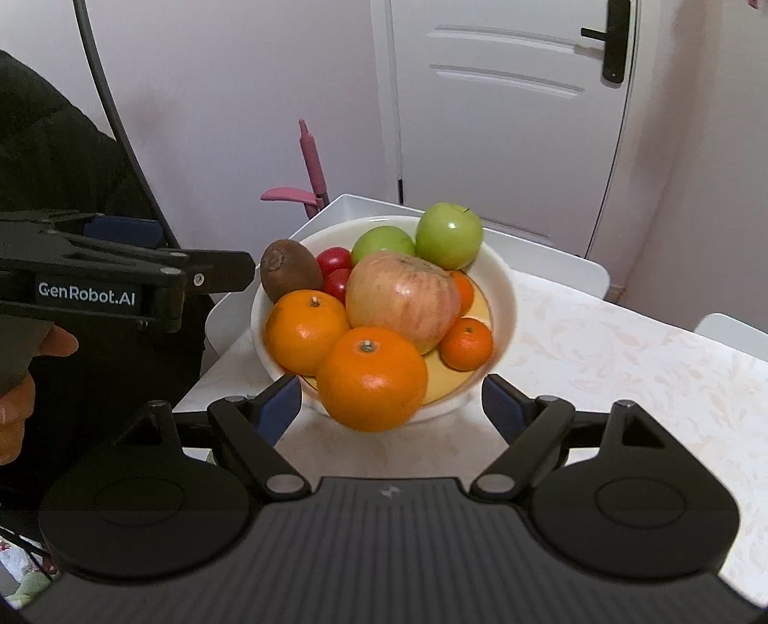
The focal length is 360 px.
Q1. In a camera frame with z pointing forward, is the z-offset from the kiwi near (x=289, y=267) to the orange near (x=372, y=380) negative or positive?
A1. negative

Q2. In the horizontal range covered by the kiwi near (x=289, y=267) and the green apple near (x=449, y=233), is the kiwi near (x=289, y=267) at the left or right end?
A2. left

